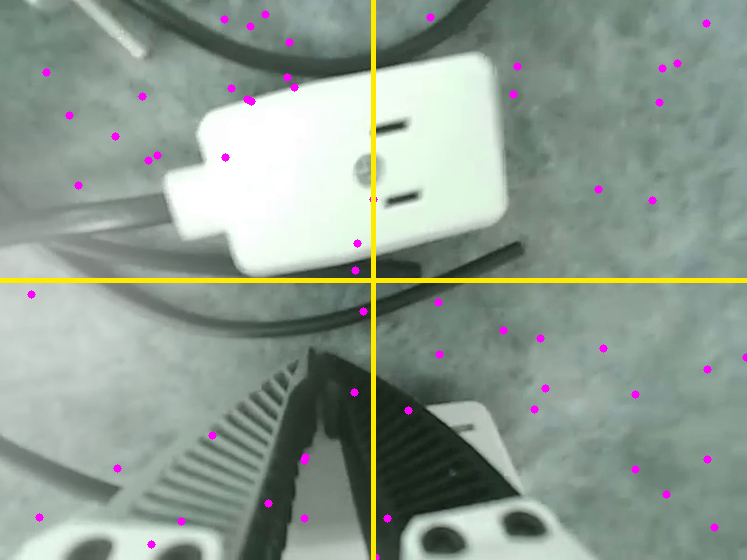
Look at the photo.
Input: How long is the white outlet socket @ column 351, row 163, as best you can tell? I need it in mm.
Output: 57 mm
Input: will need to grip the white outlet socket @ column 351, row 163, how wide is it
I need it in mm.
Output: 29 mm
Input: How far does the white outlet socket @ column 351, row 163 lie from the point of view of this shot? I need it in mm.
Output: 86 mm
